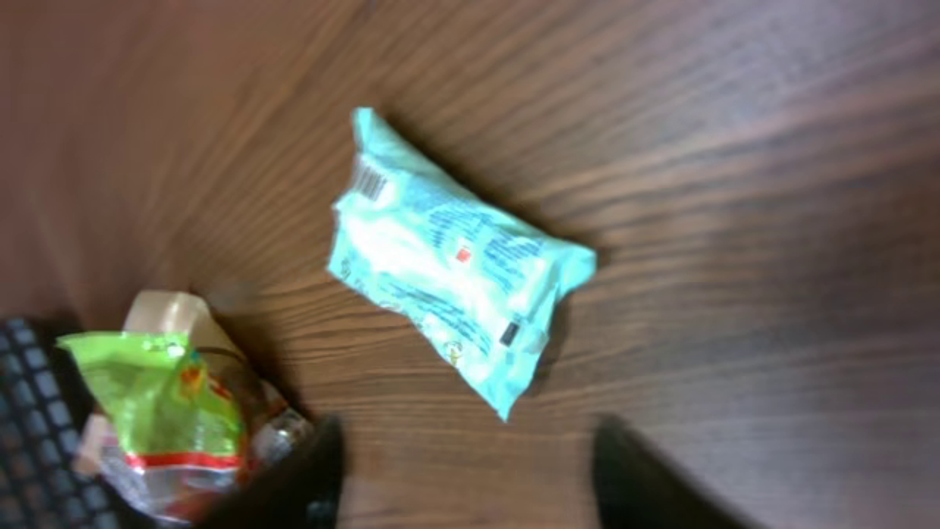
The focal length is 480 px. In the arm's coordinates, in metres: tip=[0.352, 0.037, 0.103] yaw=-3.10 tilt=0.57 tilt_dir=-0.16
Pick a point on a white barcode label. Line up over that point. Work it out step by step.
White barcode label: at (370, 182)
Spot straight below the gripper: (623, 273)
Gap right in the image ~ -0.103 m
Gap up in the image ~ 0.030 m
Image right, in the arm's axes = (cos(yaw), sin(yaw)) = (cos(-3.10), sin(-3.10)) = (-0.999, -0.042)
Image up, in the arm's axes = (-sin(yaw), cos(yaw)) = (0.042, -0.999)
Move = gap right * image right + gap up * image up = -0.103 * (-0.999, -0.042) + 0.030 * (0.042, -0.999) = (0.104, -0.026) m
Goal = tip + move = (0.352, 0.037) + (0.104, -0.026) = (0.456, 0.011) m
Distance to move = sqrt(0.104**2 + (-0.026)**2) = 0.107 m
Lined up already (within 0.02 m)? 0.107 >= 0.02, so no
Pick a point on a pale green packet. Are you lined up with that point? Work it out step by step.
Pale green packet: at (442, 257)
Spot straight below the gripper: (623, 273)
Gap right in the image ~ -0.066 m
Gap up in the image ~ 0.003 m
Image right, in the arm's axes = (cos(yaw), sin(yaw)) = (cos(-3.10), sin(-3.10)) = (-0.999, -0.042)
Image up, in the arm's axes = (-sin(yaw), cos(yaw)) = (0.042, -0.999)
Move = gap right * image right + gap up * image up = -0.066 * (-0.999, -0.042) + 0.003 * (0.042, -0.999) = (0.066, 0.000) m
Goal = tip + move = (0.352, 0.037) + (0.066, 0.000) = (0.418, 0.037) m
Distance to move = sqrt(0.066**2 + 0.000**2) = 0.066 m
Lined up (within 0.02 m)? 0.066 >= 0.02, so no
